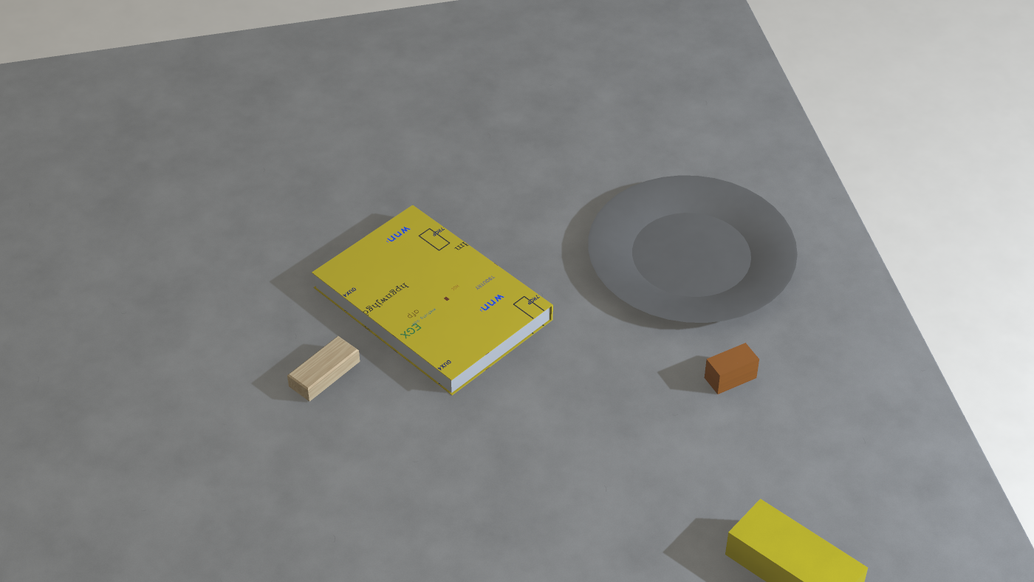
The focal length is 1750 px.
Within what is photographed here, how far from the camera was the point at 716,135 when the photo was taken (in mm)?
1880

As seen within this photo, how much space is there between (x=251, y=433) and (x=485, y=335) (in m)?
0.236

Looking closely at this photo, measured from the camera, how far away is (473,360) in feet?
5.344

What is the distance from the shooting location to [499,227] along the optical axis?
5.849 ft

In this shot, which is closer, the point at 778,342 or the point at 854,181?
the point at 778,342

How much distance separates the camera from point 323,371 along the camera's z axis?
1.624m

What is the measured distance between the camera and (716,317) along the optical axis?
167.7 cm

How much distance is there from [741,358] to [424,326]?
0.980 feet

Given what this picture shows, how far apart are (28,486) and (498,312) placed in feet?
1.500

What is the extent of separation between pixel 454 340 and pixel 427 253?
11.8cm

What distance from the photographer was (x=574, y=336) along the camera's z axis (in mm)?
1679

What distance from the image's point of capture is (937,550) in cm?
150.7

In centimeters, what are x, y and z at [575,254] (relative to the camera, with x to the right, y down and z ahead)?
(5.9, -3.7, 175.6)

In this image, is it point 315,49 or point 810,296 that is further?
point 315,49

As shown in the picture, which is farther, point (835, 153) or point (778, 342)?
point (835, 153)

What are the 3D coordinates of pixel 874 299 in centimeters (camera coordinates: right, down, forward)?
(34.9, 0.8, 171.2)

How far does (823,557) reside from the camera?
4.801ft
